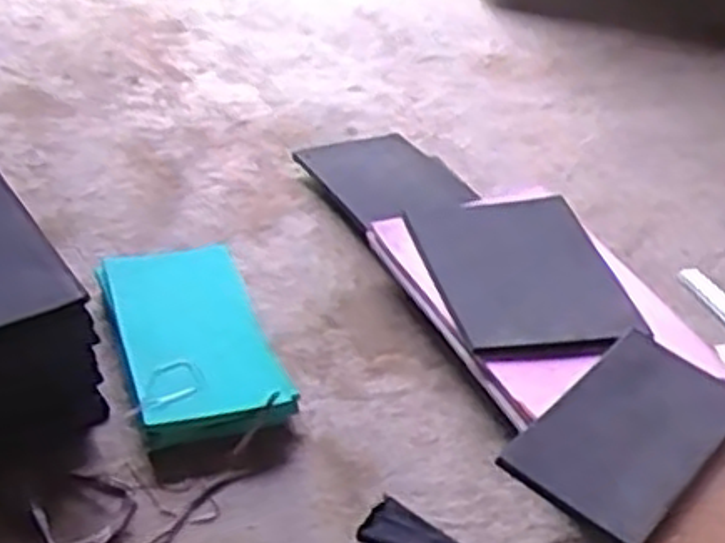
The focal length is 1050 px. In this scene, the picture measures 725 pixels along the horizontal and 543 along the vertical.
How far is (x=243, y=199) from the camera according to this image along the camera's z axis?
4.758 ft

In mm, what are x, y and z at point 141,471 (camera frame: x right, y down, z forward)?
(-224, 203, 1050)

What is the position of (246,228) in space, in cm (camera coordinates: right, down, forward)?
(-15.5, -5.7, 140.1)

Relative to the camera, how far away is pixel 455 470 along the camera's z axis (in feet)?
3.537

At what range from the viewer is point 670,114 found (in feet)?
5.933

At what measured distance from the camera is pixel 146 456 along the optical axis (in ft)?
3.450

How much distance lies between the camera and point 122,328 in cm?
115.0

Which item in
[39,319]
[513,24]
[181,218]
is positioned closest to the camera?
[39,319]

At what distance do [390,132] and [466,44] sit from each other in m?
0.439

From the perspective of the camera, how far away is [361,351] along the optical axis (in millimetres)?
1228

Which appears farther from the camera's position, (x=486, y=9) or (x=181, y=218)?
(x=486, y=9)

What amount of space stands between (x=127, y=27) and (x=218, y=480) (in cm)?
106.8

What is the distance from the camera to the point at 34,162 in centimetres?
149.4

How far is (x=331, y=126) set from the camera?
1.706m

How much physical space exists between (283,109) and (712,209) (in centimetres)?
67.9

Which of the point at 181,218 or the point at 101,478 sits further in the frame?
the point at 181,218

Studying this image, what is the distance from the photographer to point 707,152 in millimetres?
1705

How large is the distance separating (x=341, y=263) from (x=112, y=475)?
45.3 centimetres

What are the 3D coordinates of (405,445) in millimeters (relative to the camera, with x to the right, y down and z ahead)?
(46, 186, 1108)

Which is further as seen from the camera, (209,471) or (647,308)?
(647,308)

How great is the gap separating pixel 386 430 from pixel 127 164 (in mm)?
619

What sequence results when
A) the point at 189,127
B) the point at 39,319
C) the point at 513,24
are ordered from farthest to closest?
1. the point at 513,24
2. the point at 189,127
3. the point at 39,319

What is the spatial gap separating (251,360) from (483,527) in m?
0.306
